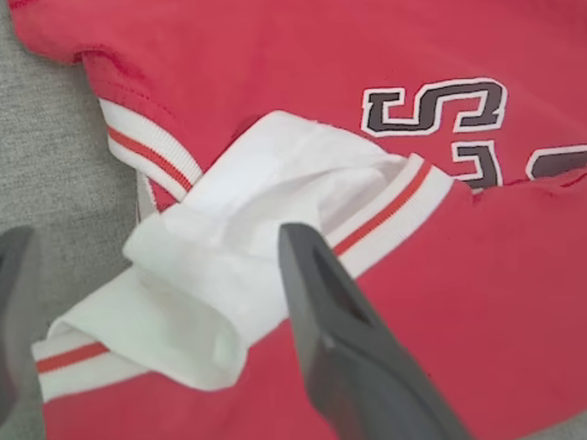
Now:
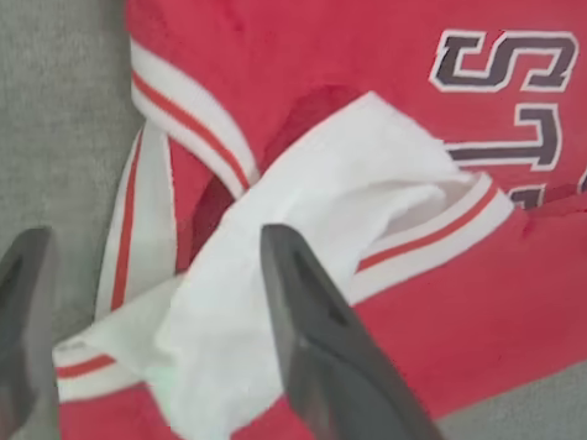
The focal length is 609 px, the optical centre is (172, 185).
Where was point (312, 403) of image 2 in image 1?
on the gripper
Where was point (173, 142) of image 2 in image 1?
moved
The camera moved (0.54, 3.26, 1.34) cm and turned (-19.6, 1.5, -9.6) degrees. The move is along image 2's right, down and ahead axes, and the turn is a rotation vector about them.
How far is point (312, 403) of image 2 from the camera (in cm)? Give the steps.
In image 1: it moves with the camera, so can't triangulate
Depth by eye ≈ 8.1 cm
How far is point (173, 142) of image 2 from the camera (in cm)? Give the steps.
In image 1: it moved, so can't triangulate
Depth by eye ≈ 17.1 cm
